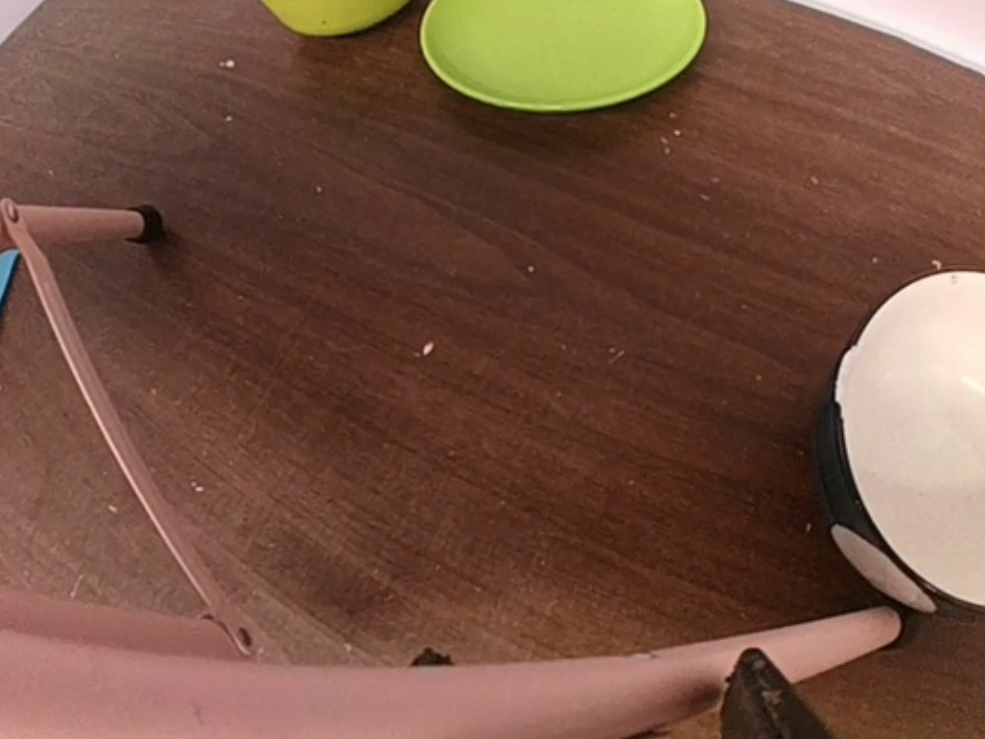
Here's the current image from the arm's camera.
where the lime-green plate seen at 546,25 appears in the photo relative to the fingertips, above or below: above
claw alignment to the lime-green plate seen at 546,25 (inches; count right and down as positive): [-0.8, -4.4]
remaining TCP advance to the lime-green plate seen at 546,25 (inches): 12.0
